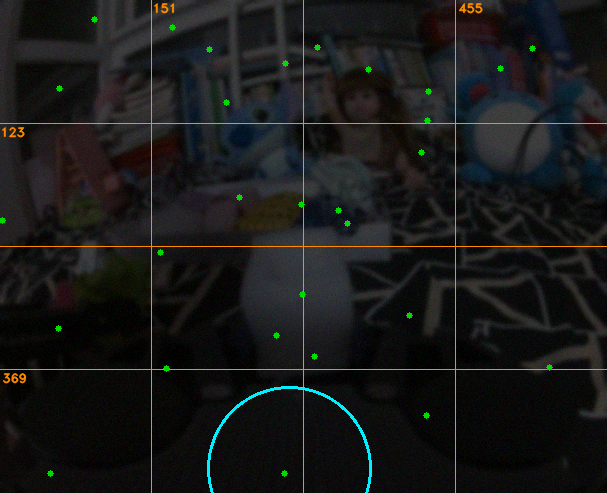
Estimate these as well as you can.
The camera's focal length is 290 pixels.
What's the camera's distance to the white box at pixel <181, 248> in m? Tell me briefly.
Looks like 0.267 m.
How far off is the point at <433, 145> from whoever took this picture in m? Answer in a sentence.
The camera is 0.534 m from the point at <433, 145>.
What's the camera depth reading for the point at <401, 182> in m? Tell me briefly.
Around 0.484 m.
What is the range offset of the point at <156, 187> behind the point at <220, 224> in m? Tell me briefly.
About 0.288 m.
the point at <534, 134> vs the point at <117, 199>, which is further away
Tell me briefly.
The point at <117, 199>, by depth.
